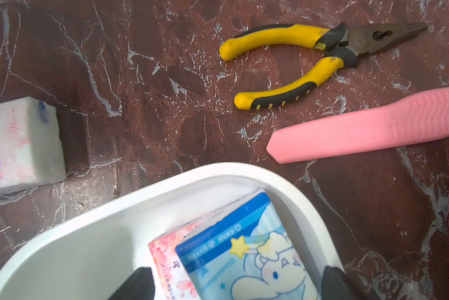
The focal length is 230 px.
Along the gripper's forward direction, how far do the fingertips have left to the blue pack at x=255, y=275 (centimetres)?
1.0 centimetres.
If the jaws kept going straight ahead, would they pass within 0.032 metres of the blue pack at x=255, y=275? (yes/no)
Yes.
